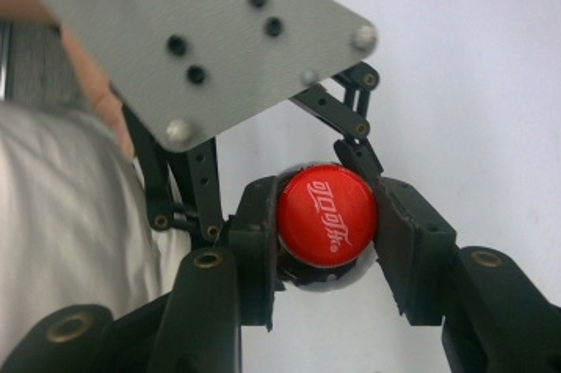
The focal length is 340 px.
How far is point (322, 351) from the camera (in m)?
0.292
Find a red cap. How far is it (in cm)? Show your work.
Position in the image: (325, 213)
Edge pixels: (327, 163), (327, 267)
Size in the image = 267 - 163 = 104 px
Physical size ≈ 3.0 cm
Depth = focal length · physical size / size in the image = 340 · 3.0 / 104 = 9.8 cm
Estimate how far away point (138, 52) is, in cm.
9.8
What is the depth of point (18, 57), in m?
1.034
